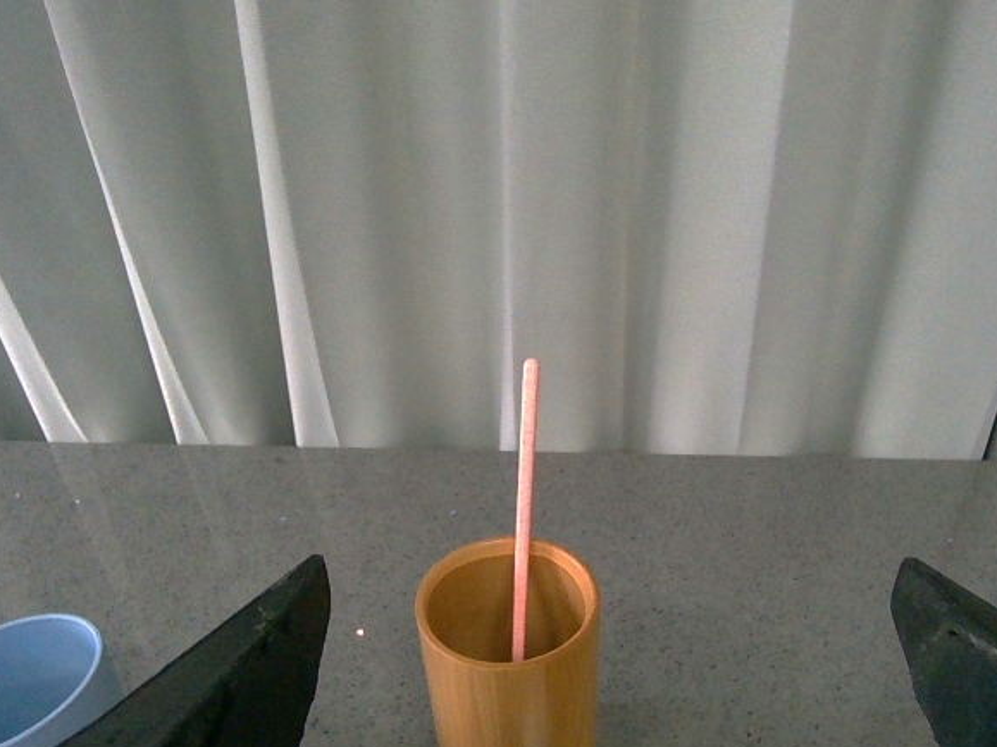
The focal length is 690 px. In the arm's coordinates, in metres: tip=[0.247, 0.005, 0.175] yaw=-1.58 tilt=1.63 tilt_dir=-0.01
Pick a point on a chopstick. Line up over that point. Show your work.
Chopstick: pixel (526, 503)
Spot straight below the gripper: below the image
Gap right in the image ≈ -0.021 m
Gap up in the image ≈ 0.201 m
Image right, in the arm's axes = (cos(yaw), sin(yaw)) = (cos(-1.58), sin(-1.58)) = (-0.009, -1.000)
Image up, in the arm's axes = (-sin(yaw), cos(yaw)) = (1.000, -0.009)
Move = gap right * image right + gap up * image up = -0.021 * (-0.009, -1.000) + 0.201 * (1.000, -0.009) = (0.201, 0.019) m
Goal = tip + move = (0.247, 0.005) + (0.201, 0.019) = (0.448, 0.024) m
Length of the move = sqrt(0.201^2 + 0.019^2) = 0.202 m
Lined up before the move (within 0.02 m)? 0.202 >= 0.02, so no
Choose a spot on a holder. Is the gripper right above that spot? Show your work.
Holder: pixel (507, 677)
Spot straight below the gripper: below the image
Gap right in the image ≈ -0.027 m
Gap up in the image ≈ 0.123 m
Image right, in the arm's axes = (cos(yaw), sin(yaw)) = (cos(-1.58), sin(-1.58)) = (-0.009, -1.000)
Image up, in the arm's axes = (-sin(yaw), cos(yaw)) = (1.000, -0.009)
Move = gap right * image right + gap up * image up = -0.027 * (-0.009, -1.000) + 0.123 * (1.000, -0.009) = (0.123, 0.026) m
Goal = tip + move = (0.247, 0.005) + (0.123, 0.026) = (0.370, 0.031) m
Length of the move = sqrt(0.123^2 + 0.026^2) = 0.126 m
Lined up (within 0.02 m)? 0.126 >= 0.02, so no
